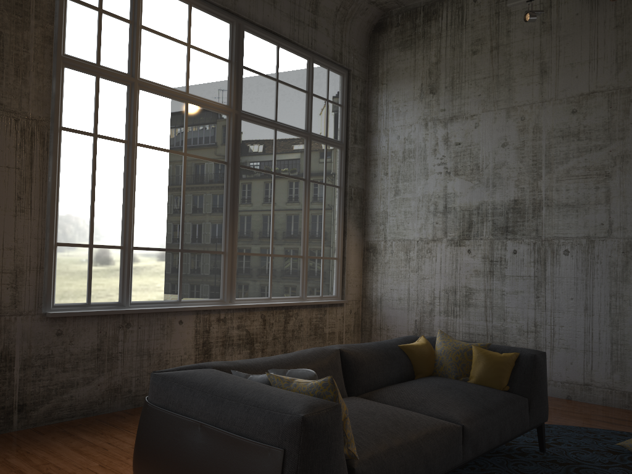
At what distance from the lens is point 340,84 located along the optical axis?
313 inches

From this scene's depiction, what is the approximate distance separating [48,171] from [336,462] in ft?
12.4

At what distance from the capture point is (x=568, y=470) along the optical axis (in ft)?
13.1

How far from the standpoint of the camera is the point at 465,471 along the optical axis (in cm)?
392

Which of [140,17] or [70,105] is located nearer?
[70,105]

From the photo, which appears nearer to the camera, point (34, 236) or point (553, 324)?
point (34, 236)

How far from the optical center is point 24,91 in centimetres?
457

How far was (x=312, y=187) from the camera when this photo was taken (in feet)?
24.6

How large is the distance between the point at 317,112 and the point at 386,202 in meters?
1.63

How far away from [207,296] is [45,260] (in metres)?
1.83

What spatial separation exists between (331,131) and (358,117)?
0.63 m

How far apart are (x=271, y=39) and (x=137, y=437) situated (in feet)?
17.4

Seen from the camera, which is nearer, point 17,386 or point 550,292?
point 17,386

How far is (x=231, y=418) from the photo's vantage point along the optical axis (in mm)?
2550

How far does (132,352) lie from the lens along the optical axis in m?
5.35

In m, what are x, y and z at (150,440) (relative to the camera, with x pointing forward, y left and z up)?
(2.93, 0.89, -0.99)

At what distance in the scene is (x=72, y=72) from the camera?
4.95 m

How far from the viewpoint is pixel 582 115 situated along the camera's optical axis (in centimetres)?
631

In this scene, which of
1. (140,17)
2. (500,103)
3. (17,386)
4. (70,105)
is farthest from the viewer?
(500,103)

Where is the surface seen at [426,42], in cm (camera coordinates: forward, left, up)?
(768, -156, 298)

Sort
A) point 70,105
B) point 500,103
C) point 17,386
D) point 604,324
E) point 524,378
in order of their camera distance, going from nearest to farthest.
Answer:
point 524,378
point 17,386
point 70,105
point 604,324
point 500,103

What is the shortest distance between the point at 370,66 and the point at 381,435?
6.62 metres

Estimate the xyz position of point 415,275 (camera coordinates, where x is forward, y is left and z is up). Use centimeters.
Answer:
(765, -139, -29)
